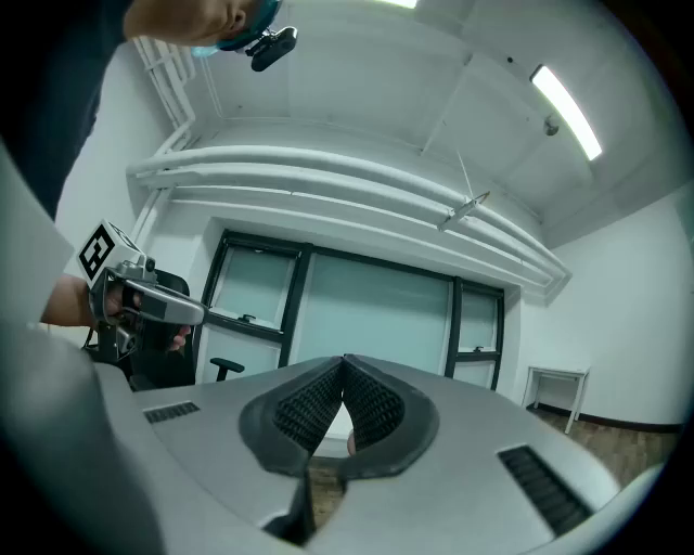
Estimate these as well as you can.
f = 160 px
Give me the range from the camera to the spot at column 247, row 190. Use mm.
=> 1240 mm
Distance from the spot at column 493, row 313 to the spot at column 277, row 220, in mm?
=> 2895 mm
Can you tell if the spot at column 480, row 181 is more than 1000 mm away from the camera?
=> Yes
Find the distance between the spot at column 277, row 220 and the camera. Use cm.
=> 133.3 cm
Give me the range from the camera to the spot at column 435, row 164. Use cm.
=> 169.5 cm
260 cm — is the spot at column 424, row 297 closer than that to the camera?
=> Yes
